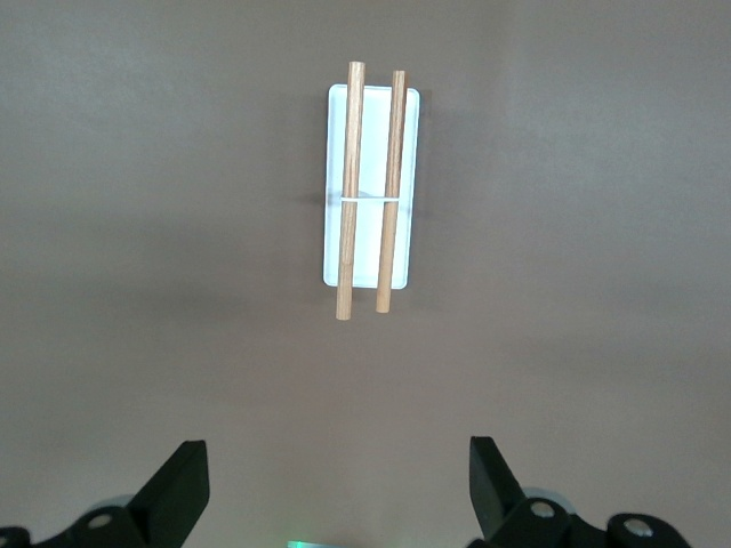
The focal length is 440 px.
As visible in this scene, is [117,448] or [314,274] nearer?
[314,274]

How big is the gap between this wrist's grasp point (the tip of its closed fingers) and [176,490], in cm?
5.9

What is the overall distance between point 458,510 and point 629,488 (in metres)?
0.252

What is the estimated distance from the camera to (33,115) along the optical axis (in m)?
0.518

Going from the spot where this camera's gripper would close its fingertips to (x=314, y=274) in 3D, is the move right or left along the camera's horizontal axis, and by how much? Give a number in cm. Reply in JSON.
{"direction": "left", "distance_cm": 5.9}

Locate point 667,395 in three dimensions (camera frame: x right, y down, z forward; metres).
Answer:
(0.412, 0.161, 0.606)

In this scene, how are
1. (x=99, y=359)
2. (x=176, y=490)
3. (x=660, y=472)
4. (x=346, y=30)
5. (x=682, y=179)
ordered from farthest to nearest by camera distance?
(x=660, y=472) → (x=99, y=359) → (x=682, y=179) → (x=346, y=30) → (x=176, y=490)

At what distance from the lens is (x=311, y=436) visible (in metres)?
0.618

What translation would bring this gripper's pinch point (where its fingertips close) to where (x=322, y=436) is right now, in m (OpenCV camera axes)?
(-0.055, 0.159, 0.454)

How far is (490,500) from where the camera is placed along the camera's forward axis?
0.123m

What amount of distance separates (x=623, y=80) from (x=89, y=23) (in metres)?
0.616

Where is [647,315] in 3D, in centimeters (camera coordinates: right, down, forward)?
(36.7, 4.8, 57.9)

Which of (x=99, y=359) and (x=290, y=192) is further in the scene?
(x=99, y=359)

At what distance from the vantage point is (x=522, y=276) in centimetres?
56.7

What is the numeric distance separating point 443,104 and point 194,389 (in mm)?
489

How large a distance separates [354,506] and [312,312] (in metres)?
0.303

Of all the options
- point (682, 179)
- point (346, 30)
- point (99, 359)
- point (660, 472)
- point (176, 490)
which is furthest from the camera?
point (660, 472)

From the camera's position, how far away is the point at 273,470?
630mm

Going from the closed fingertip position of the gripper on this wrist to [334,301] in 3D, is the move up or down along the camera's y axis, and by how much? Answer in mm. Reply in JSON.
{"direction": "up", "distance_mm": 32}

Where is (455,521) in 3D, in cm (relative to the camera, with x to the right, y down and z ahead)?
(12.8, 35.9, 65.2)

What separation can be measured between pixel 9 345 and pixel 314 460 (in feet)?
1.434

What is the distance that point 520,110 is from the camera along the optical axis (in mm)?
520

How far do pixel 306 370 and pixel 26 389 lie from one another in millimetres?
384

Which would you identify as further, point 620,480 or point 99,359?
point 620,480

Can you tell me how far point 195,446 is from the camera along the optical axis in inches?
5.63

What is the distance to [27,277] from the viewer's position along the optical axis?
1.846 ft

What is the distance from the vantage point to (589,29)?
50.0cm
